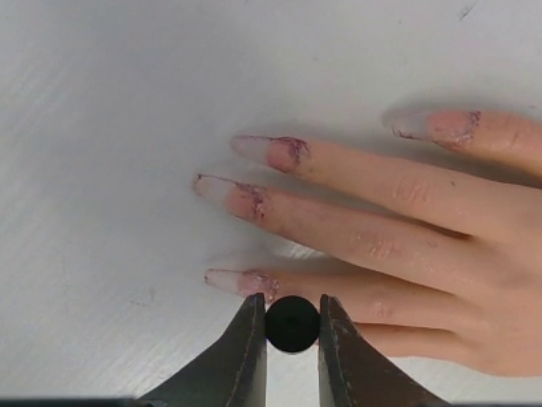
| extra depth of point <92, 271> over point <377, 394> | 0.095 metres |
| 3D dist point <488, 303> to point <3, 140> | 0.158 metres |
| depth of point <348, 390> | 0.080 metres |
| camera-to-point <3, 140> distance | 0.162 metres |
| estimated depth of point <114, 293> | 0.174 metres |
| spatial distance point <348, 390> to point <114, 293> | 0.114 metres |
| depth at point <20, 389> | 0.174 metres |
